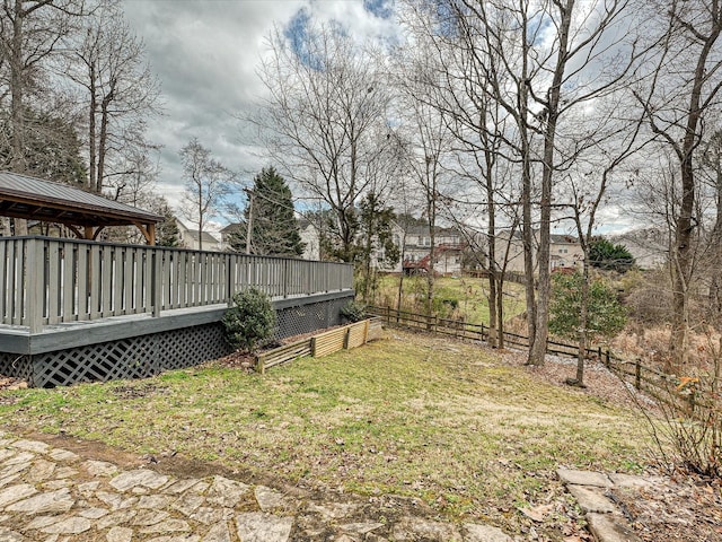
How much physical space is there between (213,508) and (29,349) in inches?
112

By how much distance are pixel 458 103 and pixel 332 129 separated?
5748mm

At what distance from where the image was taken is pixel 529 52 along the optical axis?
9.66 m

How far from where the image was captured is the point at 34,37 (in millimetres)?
9594

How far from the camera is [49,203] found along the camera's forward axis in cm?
570

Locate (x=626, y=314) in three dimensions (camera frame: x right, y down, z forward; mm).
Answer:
(9710, 1587, 12820)

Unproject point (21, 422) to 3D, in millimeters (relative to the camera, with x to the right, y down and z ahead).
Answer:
(-2888, 1293, 2988)

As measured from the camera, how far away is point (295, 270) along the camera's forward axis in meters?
8.68

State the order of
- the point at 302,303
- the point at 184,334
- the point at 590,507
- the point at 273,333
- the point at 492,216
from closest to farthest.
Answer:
the point at 590,507 → the point at 184,334 → the point at 273,333 → the point at 302,303 → the point at 492,216

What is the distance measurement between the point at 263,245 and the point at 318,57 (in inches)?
424

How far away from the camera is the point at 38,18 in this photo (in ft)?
31.4

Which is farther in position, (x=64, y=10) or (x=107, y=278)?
(x=64, y=10)

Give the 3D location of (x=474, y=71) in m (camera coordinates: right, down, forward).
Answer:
(3.41, -5.99, 10.55)

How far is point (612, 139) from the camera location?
357 inches

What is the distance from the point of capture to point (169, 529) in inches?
74.3

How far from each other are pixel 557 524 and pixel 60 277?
4937 mm

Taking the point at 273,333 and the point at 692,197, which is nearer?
the point at 273,333

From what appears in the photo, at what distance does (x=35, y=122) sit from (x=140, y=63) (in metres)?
4.30

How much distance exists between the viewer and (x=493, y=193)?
1238 centimetres

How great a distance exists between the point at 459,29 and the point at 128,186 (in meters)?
14.7

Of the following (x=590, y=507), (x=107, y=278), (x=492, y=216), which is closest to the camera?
(x=590, y=507)

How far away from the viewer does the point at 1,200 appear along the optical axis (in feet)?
17.8

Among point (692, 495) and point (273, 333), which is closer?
point (692, 495)
